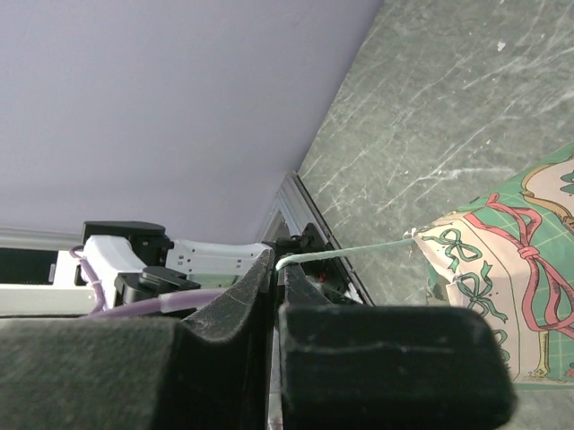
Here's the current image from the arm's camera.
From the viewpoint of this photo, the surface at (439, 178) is 546 mm away.
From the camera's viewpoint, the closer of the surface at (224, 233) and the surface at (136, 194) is the surface at (136, 194).
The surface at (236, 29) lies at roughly 689 mm from the camera.
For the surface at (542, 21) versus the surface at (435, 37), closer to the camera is the surface at (542, 21).
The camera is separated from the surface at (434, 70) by 581 mm.
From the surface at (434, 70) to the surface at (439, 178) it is 187 mm.
